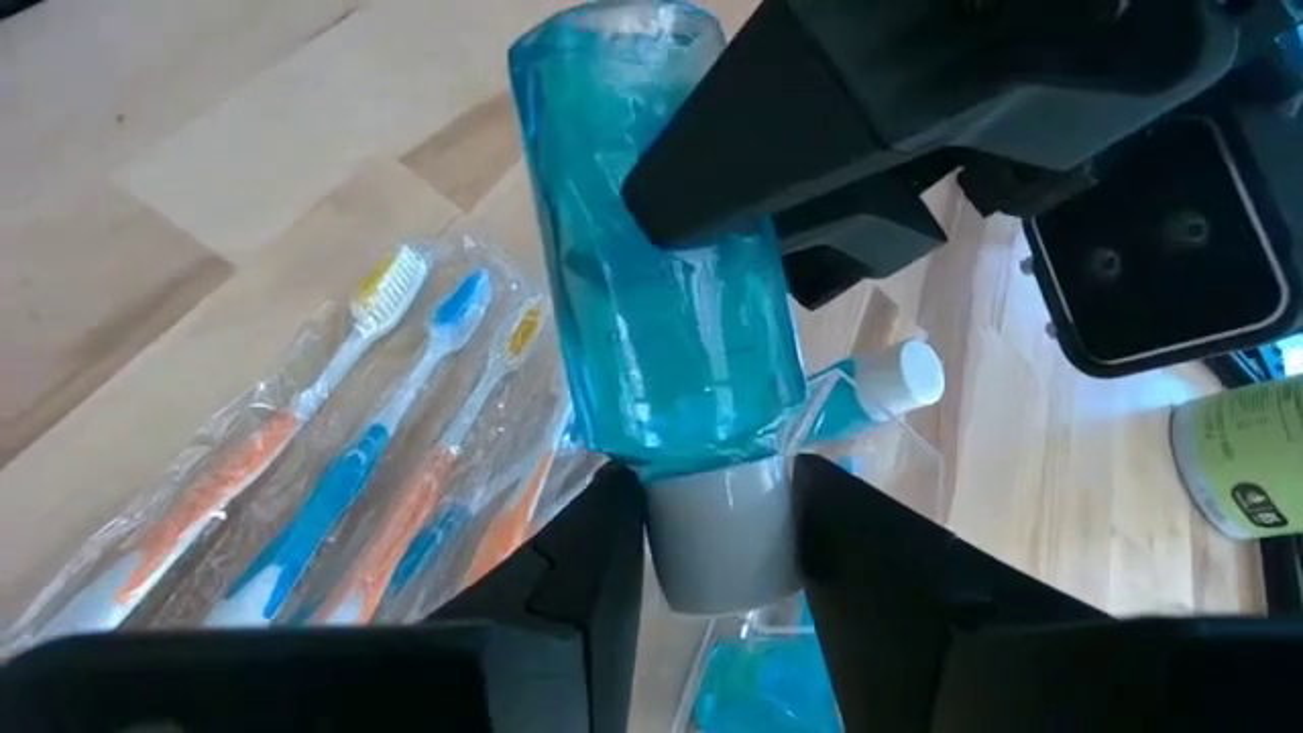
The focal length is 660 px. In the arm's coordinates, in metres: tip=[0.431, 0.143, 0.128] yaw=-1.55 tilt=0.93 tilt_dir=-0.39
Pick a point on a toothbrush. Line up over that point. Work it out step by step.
Toothbrush: pixel (251, 603)
Where the gripper would land: (508, 581)
Offset right in the image ~ -0.068 m
Offset up in the image ~ -0.012 m
Image right, in the arm's axes = (cos(yaw), sin(yaw)) = (cos(-1.55), sin(-1.55)) = (0.021, -1.000)
Image up, in the arm's axes = (-sin(yaw), cos(yaw)) = (1.000, 0.021)
Move = offset right * image right + offset up * image up = -0.068 * (0.021, -1.000) + (-0.012) * (1.000, 0.021) = (-0.013, 0.068) m
Target = tip + move = (0.431, 0.143) + (-0.013, 0.068) = (0.418, 0.211) m
Length of the move = sqrt((-0.013)**2 + 0.068**2) = 0.069 m
Lined up to begin with (within 0.02 m)? 0.069 >= 0.02, so no
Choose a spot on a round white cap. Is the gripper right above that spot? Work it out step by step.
Round white cap: pixel (721, 522)
Where the gripper would land: (508, 581)
Offset right in the image ~ -0.011 m, after correcting for the viewing angle (in raw pixels, the point is right of the landing spot)
Offset up in the image ~ -0.012 m, after correcting for the viewing angle (in raw pixels, the point is above the landing spot)
Image right, in the arm's axes = (cos(yaw), sin(yaw)) = (cos(-1.55), sin(-1.55)) = (0.021, -1.000)
Image up, in the arm's axes = (-sin(yaw), cos(yaw)) = (1.000, 0.021)
Move = offset right * image right + offset up * image up = -0.011 * (0.021, -1.000) + (-0.012) * (1.000, 0.021) = (-0.012, 0.011) m
Target = tip + move = (0.431, 0.143) + (-0.012, 0.011) = (0.419, 0.154) m
Length of the move = sqrt((-0.012)**2 + 0.011**2) = 0.016 m
Lined up (within 0.02 m)? 0.016 < 0.02, so yes
